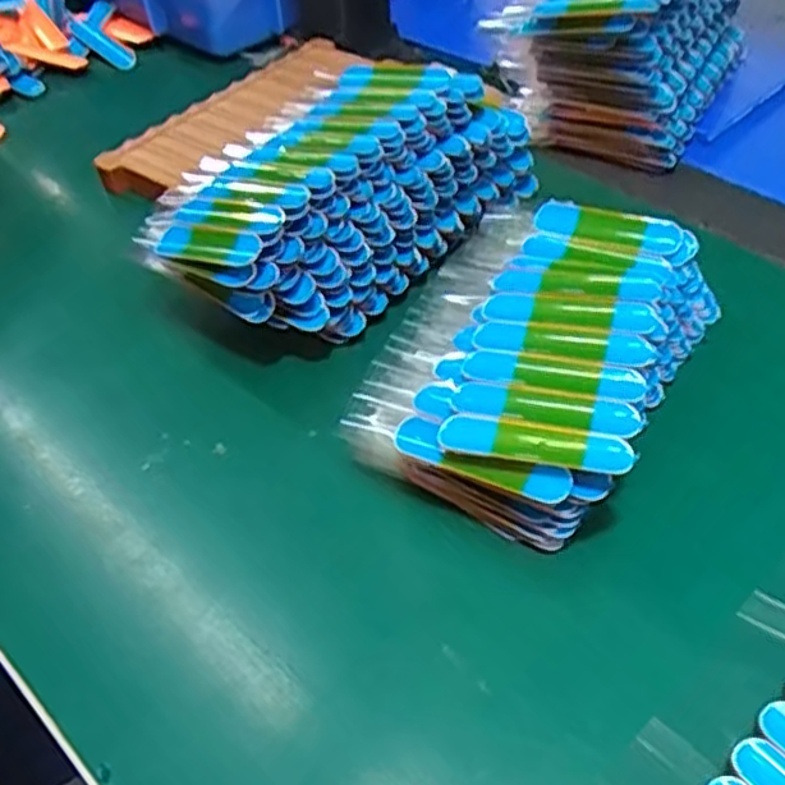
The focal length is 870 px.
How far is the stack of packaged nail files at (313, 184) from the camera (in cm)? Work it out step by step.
Opposite edges: (206, 294), (478, 75)
Actual size ≈ 15.9 cm
Size in pixels = √((478 − 206)² + (294 − 75)²) = 349 px
Depth = focal length × actual size ÷ size in pixels = 870 × 15.9 ÷ 349 = 39.6 cm
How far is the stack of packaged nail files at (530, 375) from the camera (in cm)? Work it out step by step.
Opposite edges: (654, 215), (477, 521)
Actual size ≈ 13.7 cm
Size in pixels = √((654 − 477)² + (521 − 215)²) = 354 px
Depth = focal length × actual size ÷ size in pixels = 870 × 13.7 ÷ 354 = 33.7 cm
